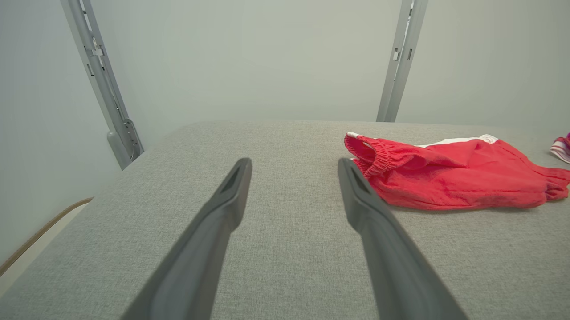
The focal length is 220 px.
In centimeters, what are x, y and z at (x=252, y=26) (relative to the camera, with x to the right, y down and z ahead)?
(-9.9, -39.8, 67.0)

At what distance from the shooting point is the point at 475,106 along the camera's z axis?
2.520 feet

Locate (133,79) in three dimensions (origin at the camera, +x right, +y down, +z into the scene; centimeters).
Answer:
(-53.8, -26.5, 76.2)

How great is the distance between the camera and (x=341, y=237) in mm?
235

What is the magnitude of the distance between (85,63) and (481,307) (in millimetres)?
959

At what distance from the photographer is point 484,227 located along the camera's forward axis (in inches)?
9.39

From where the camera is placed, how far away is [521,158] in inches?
12.90

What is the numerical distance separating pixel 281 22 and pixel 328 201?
609 mm

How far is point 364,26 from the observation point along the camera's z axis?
660 millimetres

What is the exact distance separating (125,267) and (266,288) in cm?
14.3

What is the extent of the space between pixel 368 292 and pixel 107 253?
0.27 m

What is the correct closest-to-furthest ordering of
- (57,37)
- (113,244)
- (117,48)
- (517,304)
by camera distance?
(517,304)
(113,244)
(57,37)
(117,48)

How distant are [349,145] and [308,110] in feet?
1.72

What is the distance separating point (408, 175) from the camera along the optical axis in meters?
0.25

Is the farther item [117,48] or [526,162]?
[117,48]

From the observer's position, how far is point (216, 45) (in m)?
0.70

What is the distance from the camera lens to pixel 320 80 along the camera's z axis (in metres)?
0.75

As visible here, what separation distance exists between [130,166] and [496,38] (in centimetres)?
106.5

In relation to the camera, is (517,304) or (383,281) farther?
(517,304)

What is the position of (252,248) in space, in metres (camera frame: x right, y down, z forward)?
(-0.033, 0.099, 0.226)

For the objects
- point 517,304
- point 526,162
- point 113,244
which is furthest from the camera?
point 526,162

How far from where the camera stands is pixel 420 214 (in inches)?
10.09

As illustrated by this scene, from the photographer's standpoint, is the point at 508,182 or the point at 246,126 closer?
the point at 508,182
